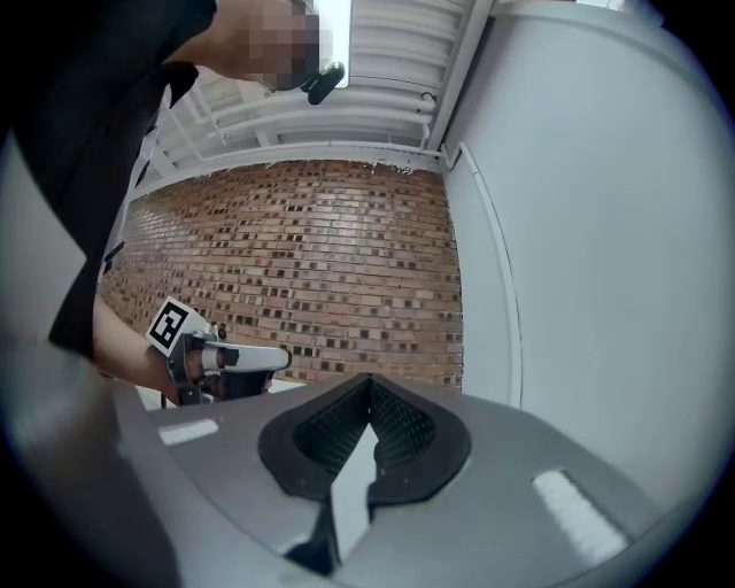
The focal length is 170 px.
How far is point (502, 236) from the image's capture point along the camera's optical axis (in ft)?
2.113

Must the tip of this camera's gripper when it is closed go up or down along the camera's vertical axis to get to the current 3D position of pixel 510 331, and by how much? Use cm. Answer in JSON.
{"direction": "down", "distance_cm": 10.6}

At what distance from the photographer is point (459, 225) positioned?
1.030m

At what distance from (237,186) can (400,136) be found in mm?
1540

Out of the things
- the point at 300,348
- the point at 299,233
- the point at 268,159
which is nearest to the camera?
the point at 300,348

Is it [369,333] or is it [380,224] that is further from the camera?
[380,224]

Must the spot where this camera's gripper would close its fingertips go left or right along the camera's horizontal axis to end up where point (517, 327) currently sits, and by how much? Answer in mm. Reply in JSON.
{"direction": "right", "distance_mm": 544}

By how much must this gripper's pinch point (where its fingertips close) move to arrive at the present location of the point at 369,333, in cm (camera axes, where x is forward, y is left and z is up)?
(78.1, 1.3, -17.4)

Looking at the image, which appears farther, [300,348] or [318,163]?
[318,163]

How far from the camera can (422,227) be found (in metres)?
1.090

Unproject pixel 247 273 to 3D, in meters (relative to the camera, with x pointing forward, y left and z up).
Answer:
(0.920, 0.761, 0.097)

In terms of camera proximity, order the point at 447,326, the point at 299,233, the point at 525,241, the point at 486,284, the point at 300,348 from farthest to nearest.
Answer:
the point at 299,233, the point at 447,326, the point at 300,348, the point at 486,284, the point at 525,241

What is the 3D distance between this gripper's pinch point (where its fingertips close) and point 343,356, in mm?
806

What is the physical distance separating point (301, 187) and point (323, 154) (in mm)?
399

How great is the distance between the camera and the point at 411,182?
3.960 feet

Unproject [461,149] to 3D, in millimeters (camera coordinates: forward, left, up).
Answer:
(929, -603, 962)

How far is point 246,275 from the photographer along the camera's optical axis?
3.011 ft

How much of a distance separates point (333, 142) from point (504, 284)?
4.829ft

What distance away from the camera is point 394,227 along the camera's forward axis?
1.071 meters

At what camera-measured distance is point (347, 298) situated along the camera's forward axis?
92.9cm

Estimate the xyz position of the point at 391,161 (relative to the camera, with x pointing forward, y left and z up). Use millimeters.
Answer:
(1265, -150, 1079)

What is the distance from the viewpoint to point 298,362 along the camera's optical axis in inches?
32.27

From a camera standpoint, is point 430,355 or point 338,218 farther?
point 338,218

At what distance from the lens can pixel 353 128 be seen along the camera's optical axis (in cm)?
128.2

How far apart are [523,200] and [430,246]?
1.959 feet

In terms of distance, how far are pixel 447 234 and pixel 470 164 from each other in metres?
0.465

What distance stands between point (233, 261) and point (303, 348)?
0.729 meters
